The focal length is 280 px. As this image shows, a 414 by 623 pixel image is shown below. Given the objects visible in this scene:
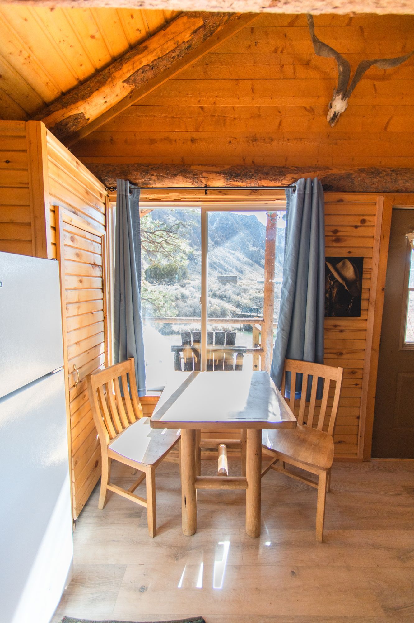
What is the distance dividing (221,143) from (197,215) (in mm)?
604

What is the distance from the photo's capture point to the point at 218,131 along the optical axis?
235cm

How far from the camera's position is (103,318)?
7.94 feet

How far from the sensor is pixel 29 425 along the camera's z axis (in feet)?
3.66

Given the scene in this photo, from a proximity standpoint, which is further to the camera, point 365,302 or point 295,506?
point 365,302

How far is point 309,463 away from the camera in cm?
170

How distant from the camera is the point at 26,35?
1400 millimetres

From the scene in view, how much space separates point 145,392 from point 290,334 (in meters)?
1.32

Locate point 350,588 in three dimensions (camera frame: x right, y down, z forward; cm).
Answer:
(75, 144, 148)

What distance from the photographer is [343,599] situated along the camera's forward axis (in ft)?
4.67

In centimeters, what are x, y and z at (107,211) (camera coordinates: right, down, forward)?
(-85, -86, 244)

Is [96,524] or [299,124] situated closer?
[96,524]

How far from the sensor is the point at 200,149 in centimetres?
237

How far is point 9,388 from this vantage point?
3.26ft

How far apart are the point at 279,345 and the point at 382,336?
960 millimetres

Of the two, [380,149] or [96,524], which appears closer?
[96,524]

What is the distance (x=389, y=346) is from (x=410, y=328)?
249 mm

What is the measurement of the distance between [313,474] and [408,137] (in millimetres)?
2896

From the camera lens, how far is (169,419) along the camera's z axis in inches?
59.9

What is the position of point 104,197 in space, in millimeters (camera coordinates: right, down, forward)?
(-869, -968, 2398)

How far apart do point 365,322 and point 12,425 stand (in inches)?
100.0
